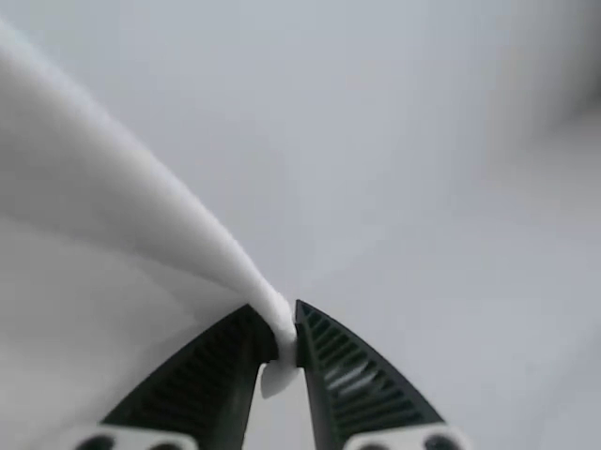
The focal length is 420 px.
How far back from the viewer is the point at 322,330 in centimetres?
11.0

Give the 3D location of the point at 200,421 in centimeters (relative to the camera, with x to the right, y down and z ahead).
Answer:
(-2.1, 3.8, 8.2)

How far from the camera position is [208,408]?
0.086m

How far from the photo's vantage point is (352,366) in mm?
97

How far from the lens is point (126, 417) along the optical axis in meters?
0.080

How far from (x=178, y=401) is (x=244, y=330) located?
28 millimetres

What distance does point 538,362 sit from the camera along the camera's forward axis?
13.15 inches

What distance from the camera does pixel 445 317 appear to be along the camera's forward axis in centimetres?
36.2

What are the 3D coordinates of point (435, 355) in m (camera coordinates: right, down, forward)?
(0.101, 0.105, 0.341)

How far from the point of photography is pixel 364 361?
98 millimetres

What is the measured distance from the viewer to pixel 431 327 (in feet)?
1.169

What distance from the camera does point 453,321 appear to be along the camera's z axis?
1.178 feet

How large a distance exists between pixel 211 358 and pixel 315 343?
0.025 metres

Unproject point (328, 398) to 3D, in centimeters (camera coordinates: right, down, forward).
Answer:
(0.4, 3.6, 8.8)
